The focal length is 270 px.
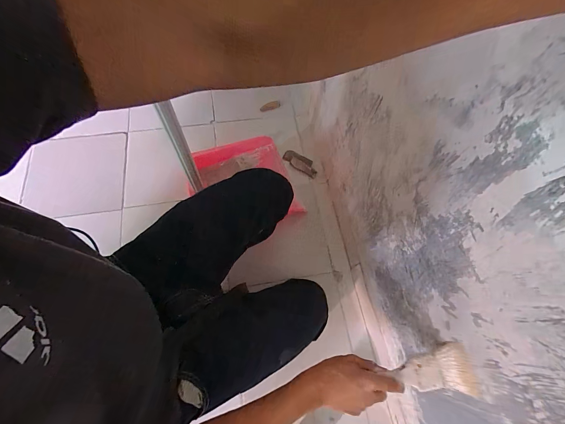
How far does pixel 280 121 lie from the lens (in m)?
1.044

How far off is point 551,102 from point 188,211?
0.545 meters

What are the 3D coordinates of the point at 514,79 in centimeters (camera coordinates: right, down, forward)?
(23.2, -13.3, 26.7)

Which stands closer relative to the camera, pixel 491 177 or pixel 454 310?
pixel 491 177

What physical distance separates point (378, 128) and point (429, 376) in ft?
1.398

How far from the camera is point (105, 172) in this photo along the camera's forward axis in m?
0.909

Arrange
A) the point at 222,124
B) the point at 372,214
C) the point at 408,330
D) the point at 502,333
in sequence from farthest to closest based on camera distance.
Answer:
the point at 222,124 → the point at 372,214 → the point at 408,330 → the point at 502,333

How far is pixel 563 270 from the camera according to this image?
0.812ft

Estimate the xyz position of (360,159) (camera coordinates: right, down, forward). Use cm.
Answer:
(17.8, -12.0, 60.9)

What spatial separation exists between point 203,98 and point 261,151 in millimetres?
269

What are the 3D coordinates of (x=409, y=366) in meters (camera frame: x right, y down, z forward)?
(0.201, 0.244, 0.421)

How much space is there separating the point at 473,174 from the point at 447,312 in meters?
0.215

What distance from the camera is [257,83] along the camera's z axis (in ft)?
0.736

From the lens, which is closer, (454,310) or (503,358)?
(503,358)

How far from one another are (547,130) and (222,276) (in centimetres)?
49.8

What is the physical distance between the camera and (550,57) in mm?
236

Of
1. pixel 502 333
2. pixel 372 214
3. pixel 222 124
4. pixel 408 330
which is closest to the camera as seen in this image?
pixel 502 333

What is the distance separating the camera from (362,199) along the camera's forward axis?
64.4cm

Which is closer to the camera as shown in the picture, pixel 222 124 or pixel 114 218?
pixel 114 218

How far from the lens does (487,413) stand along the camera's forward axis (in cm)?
35.6

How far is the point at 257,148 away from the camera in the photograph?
90.7 centimetres

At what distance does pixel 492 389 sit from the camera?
0.346 m

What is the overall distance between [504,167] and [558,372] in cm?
21.1
